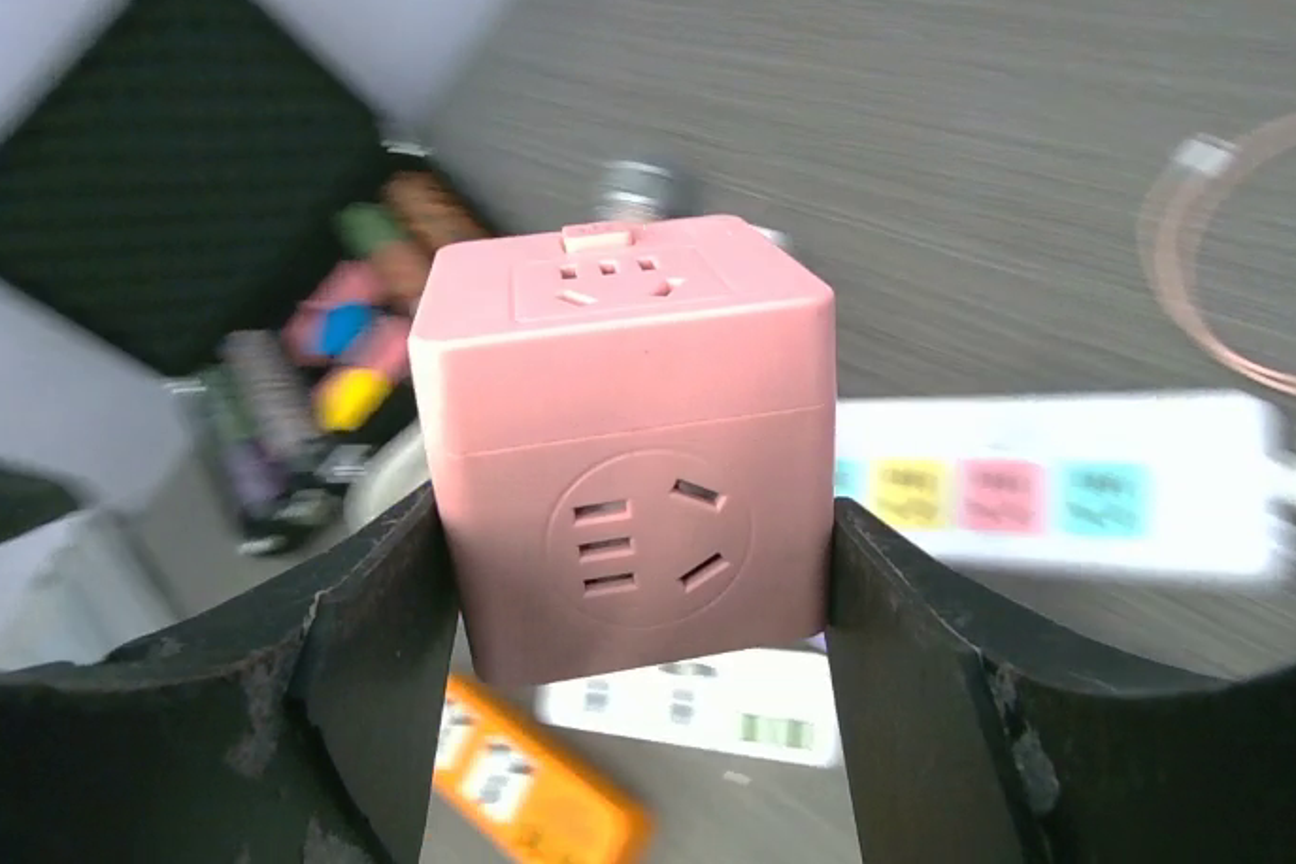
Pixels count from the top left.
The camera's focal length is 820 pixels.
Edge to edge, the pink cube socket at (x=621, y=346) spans 5.8 cm.
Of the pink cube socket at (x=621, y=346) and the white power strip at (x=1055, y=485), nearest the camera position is the pink cube socket.
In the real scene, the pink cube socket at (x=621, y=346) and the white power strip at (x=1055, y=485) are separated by 31.0 cm, point to point.
